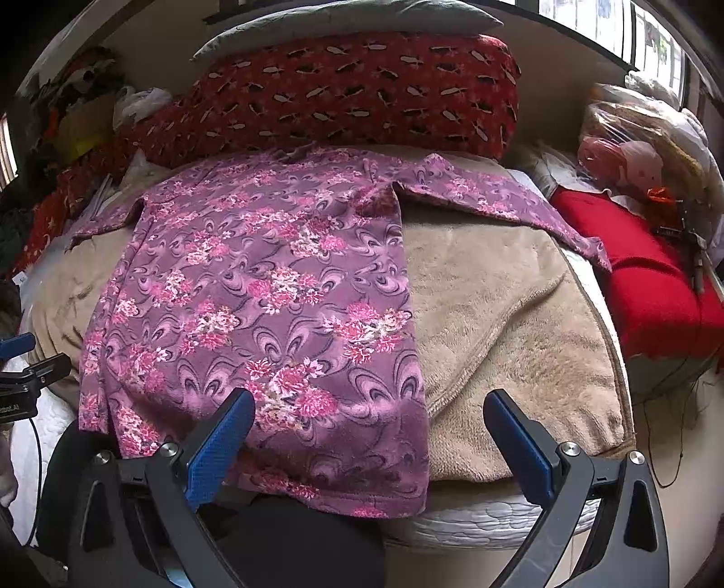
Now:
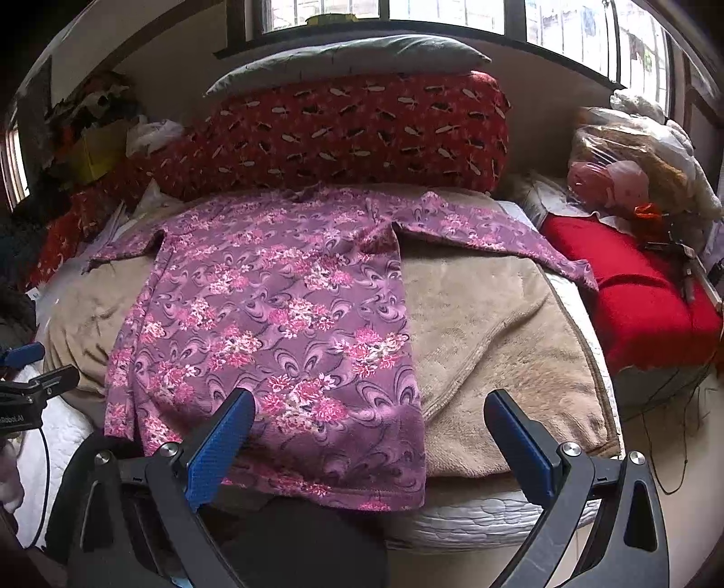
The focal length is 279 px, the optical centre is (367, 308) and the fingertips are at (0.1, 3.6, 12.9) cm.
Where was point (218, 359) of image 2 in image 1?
[190, 341]
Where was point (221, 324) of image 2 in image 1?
[196, 298]
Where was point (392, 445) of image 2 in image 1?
[391, 446]
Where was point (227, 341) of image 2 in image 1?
[201, 319]
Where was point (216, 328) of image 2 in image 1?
[191, 303]
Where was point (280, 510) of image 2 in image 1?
[273, 507]
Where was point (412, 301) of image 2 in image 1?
[414, 271]
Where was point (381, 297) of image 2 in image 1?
[379, 266]
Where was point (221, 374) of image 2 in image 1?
[193, 358]
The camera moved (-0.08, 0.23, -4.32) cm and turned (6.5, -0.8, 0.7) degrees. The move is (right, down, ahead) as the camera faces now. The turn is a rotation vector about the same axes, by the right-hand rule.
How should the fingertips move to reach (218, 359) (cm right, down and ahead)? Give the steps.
Same point in image 1: (190, 341)
Lens distortion: too large to triangulate
Depth ≈ 24.0 cm
Right of the camera ≈ -14.5 cm
Down from the camera ≈ 5.0 cm
Offset = (right, down, depth) - fingertips = (-14.5, 5.0, 24.0) - (0.1, 3.6, 12.9) = (-14.6, 1.4, 11.1) cm
Would closing now pinch that exact spot? no
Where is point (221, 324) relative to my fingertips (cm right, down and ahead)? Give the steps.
Same point in image 1: (196, 298)
Lens distortion: too large to triangulate
Depth ≈ 28.2 cm
Right of the camera ≈ -16.4 cm
Down from the camera ≈ 1.8 cm
Offset = (right, down, depth) - fingertips = (-16.4, 1.8, 28.2) - (0.1, 3.6, 12.9) = (-16.5, -1.8, 15.3) cm
Would closing now pinch that exact spot? no
